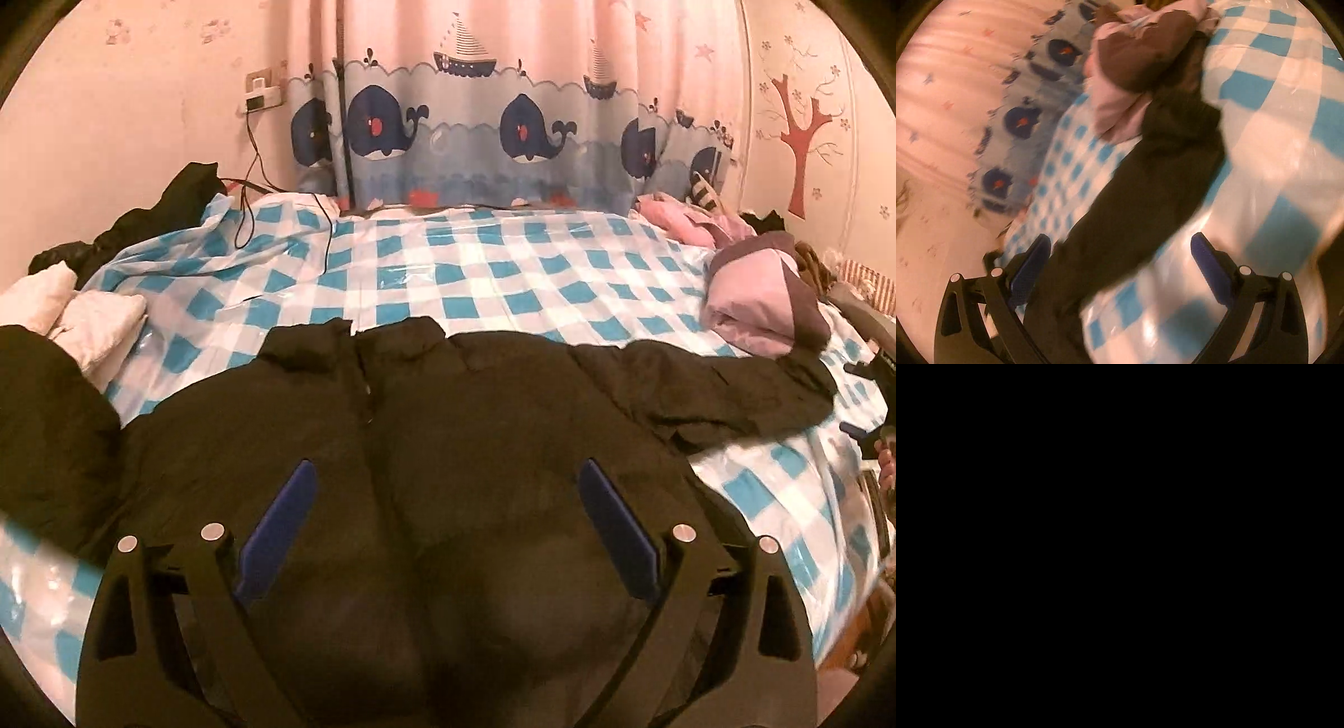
- Depth estimate for the whale curtain seen at (476, 129), please. (in centimetres)
- 83.1 centimetres.
- Please compute the straight-line distance between the whale curtain seen at (476, 129) and the black jacket seen at (448, 448). (in centimetres)
- 93.2 centimetres.
- Compared with the checked bed cover seen at (503, 268), is the black jacket seen at (448, 448) closer to the camera? True or false?
- True.
- How far does the point at (605, 334) sit from the checked bed cover seen at (503, 268)? (in centimetres)
- 24.4 centimetres.
- For this image, determine the depth of the point at (282, 317). (in centimetres)
- 52.8 centimetres.
- Of the point at (349, 300) and the point at (542, 416), which is a longer way from the camera?
- The point at (349, 300).
- depth of the point at (351, 110)
(in centimetres)
- 71.9 centimetres.
- For the point at (377, 440) and the point at (605, 334), which is farther from the camera?
- The point at (605, 334).
